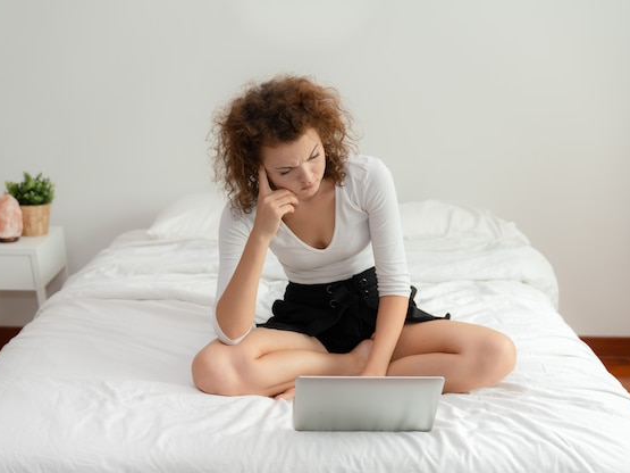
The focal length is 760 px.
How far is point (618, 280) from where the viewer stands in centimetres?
308

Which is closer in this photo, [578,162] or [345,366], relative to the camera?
[345,366]

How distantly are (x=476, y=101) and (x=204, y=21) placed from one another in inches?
42.9

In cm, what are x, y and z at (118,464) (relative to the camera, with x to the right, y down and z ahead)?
(-35, 40, 134)

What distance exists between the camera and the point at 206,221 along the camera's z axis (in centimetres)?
267

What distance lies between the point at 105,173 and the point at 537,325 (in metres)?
1.83

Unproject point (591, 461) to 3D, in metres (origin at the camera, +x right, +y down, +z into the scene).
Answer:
(0.49, 0.39, 1.32)

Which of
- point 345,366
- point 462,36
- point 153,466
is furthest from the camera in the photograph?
point 462,36

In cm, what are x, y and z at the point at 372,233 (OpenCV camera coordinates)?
(14, -1, 177)

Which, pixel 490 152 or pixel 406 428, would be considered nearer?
pixel 406 428

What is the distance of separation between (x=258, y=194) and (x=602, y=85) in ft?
5.76

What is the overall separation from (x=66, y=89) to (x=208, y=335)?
57.6 inches

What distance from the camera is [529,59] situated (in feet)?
9.51

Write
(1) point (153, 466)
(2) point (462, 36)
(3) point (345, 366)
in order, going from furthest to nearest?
(2) point (462, 36) → (3) point (345, 366) → (1) point (153, 466)

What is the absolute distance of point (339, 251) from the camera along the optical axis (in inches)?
70.6

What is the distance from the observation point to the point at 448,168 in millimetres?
3000

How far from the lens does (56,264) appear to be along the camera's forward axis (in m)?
2.84

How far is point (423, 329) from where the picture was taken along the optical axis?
1.74 meters

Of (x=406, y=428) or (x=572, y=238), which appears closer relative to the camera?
(x=406, y=428)

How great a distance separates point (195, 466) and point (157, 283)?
96cm

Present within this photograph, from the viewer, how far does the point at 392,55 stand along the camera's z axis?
2.91 meters

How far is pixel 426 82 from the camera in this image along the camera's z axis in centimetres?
293

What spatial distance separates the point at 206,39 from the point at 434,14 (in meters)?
0.88
